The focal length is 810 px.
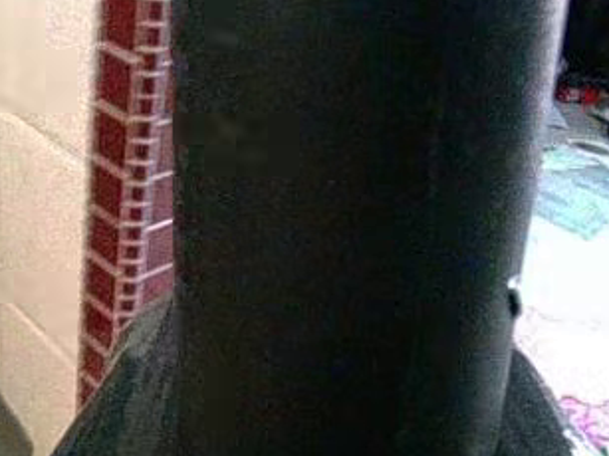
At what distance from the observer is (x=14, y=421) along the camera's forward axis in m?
0.98

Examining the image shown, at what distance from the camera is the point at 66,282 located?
0.77 metres

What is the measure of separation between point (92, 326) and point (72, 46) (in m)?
0.26

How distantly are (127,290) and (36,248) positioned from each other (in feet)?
0.51

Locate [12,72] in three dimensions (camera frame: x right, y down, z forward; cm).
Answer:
(-26.7, -14.2, 72.2)

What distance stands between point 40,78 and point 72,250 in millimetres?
161

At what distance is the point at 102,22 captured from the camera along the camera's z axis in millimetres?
594

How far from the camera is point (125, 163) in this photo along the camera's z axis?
2.047 ft

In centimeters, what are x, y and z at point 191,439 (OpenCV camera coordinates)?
(-0.9, 1.6, 6.0)

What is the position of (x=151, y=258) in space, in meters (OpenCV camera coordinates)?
(-0.133, 0.027, 0.692)

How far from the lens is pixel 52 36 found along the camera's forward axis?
0.65 m

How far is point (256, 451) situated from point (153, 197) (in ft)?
2.01

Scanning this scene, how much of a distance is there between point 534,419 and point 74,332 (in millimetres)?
771

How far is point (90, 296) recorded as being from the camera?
28.88 inches

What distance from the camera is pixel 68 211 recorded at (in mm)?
722

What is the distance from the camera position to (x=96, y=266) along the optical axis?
0.71 m

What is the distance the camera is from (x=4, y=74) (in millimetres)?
733
